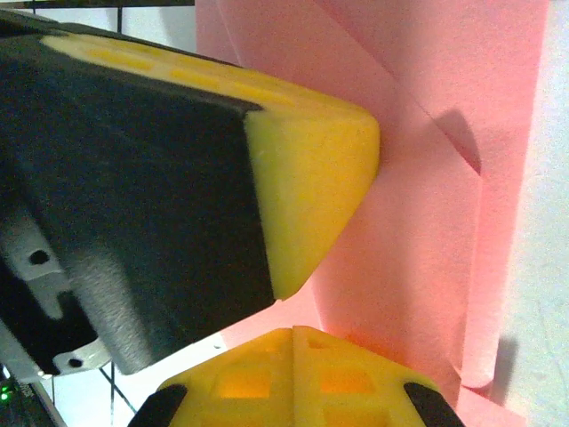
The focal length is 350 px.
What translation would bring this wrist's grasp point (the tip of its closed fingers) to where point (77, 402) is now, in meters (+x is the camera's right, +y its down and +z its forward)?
(-0.152, 0.100, 0.160)

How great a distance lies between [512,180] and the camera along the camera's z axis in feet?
0.217

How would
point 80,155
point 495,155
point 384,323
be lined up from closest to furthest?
point 80,155
point 495,155
point 384,323

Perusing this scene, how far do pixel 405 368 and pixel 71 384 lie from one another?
27.7cm

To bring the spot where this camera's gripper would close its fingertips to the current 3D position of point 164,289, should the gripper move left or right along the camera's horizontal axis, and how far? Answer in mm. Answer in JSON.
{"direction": "left", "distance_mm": 21}

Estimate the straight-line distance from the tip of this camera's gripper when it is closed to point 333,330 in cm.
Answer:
1.3

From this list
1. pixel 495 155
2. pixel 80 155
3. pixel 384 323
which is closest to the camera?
pixel 80 155

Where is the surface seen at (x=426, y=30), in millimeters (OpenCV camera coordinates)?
(29, -39, 72)

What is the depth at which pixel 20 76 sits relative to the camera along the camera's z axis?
39 mm

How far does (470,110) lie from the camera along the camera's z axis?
2.71 inches

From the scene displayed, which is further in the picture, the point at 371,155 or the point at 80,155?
the point at 371,155

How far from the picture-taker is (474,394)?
76 millimetres

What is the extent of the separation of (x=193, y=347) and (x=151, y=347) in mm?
89

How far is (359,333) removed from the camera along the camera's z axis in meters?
0.093

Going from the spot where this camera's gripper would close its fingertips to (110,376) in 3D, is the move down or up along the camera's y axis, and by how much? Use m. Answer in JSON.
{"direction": "down", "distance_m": 0.060}

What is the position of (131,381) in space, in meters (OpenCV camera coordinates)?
(-0.083, 0.088, 0.188)

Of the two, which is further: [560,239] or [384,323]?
[384,323]

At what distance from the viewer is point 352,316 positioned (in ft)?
0.307

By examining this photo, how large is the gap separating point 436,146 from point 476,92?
0.012 metres

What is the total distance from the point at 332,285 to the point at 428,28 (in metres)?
0.064

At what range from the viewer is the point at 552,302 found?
6.5 cm

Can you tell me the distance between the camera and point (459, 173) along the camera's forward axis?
0.072m

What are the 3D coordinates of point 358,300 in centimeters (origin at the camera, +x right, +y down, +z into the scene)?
(1.9, 2.2, 9.2)

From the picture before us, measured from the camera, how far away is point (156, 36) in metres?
0.130

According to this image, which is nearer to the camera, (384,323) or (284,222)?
(284,222)

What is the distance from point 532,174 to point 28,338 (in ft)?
0.325

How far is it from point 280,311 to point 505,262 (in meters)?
0.064
